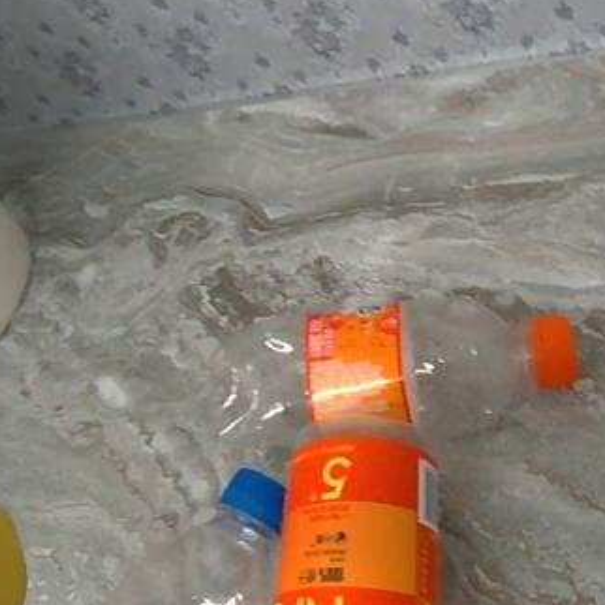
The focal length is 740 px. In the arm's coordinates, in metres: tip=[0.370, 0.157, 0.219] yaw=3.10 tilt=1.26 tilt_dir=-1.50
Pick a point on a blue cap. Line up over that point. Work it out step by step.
Blue cap: pixel (256, 495)
Spot straight below the gripper: below the image
Gap right in the image ≈ -0.102 m
Gap up in the image ≈ 0.100 m
Image right, in the arm's axes = (cos(yaw), sin(yaw)) = (cos(3.10), sin(3.10)) = (-0.999, 0.042)
Image up, in the arm's axes = (-sin(yaw), cos(yaw)) = (-0.042, -0.999)
Move = gap right × image right + gap up × image up = -0.102 × (-0.999, 0.042) + 0.100 × (-0.042, -0.999) = (0.098, -0.104) m
Target = tip + move = (0.370, 0.157) + (0.098, -0.104) = (0.468, 0.053) m
Length of the move = √(0.098² + (-0.104)²) = 0.143 m
Already lined up (within 0.02 m)? 0.143 ≥ 0.02, so no
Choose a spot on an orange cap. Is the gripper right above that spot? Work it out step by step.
Orange cap: pixel (553, 339)
Spot straight below the gripper: below the image
Gap right in the image ≈ 0.021 m
Gap up in the image ≈ 0.151 m
Image right, in the arm's axes = (cos(yaw), sin(yaw)) = (cos(3.10), sin(3.10)) = (-0.999, 0.042)
Image up, in the arm's axes = (-sin(yaw), cos(yaw)) = (-0.042, -0.999)
Move = gap right × image right + gap up × image up = 0.021 × (-0.999, 0.042) + 0.151 × (-0.042, -0.999) = (-0.027, -0.150) m
Target = tip + move = (0.370, 0.157) + (-0.027, -0.150) = (0.343, 0.007) m
Length of the move = √((-0.027)² + (-0.150)²) = 0.152 m
Lined up (within 0.02 m)? 0.152 ≥ 0.02, so no
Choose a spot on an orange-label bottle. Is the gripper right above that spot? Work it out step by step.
Orange-label bottle: pixel (357, 596)
Spot straight below the gripper: below the image
Gap right in the image ≈ -0.056 m
Gap up in the image ≈ 0.051 m
Image right, in the arm's axes = (cos(yaw), sin(yaw)) = (cos(3.10), sin(3.10)) = (-0.999, 0.042)
Image up, in the arm's axes = (-sin(yaw), cos(yaw)) = (-0.042, -0.999)
Move = gap right × image right + gap up × image up = -0.056 × (-0.999, 0.042) + 0.051 × (-0.042, -0.999) = (0.054, -0.053) m
Target = tip + move = (0.370, 0.157) + (0.054, -0.053) = (0.424, 0.104) m
Length of the move = √(0.054² + (-0.053)²) = 0.076 m
Lined up (within 0.02 m)? 0.076 ≥ 0.02, so no
